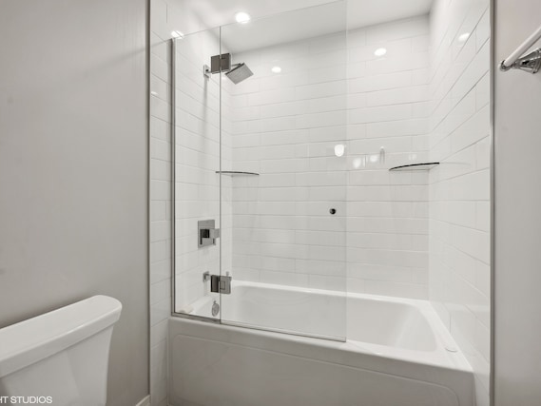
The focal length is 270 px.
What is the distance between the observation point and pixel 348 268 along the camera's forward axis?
83.0 inches

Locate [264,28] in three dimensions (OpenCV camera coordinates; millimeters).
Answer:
(-31, -1042, 1592)

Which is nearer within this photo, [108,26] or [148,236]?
[108,26]

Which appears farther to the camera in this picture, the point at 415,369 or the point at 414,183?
the point at 414,183

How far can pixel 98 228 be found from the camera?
1.20 metres

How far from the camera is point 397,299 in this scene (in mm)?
1962

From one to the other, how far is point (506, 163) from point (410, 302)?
1.35 m

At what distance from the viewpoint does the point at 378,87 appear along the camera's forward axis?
202 centimetres

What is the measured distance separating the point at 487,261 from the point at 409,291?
1.10 meters

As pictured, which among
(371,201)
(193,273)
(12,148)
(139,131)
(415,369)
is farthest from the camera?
(371,201)

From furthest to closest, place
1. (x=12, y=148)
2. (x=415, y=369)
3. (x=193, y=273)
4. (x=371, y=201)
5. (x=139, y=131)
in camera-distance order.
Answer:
(x=371, y=201), (x=193, y=273), (x=139, y=131), (x=415, y=369), (x=12, y=148)

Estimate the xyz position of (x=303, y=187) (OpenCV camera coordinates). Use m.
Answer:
(0.21, -0.09, 1.63)

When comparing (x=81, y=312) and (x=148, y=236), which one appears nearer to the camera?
(x=81, y=312)

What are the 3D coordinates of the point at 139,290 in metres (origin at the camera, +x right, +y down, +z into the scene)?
(-0.70, 0.47, 1.45)

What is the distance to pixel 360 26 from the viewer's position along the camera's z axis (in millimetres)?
2039

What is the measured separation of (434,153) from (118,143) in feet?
6.16

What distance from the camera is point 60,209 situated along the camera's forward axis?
105cm

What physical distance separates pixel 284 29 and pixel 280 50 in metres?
0.11

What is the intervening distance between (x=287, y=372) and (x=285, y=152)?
47.8 inches

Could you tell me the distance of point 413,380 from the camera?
44.3 inches

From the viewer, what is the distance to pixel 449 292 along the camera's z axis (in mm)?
1428

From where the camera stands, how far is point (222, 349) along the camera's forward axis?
4.84 ft

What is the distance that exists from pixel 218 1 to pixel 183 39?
1.25 feet
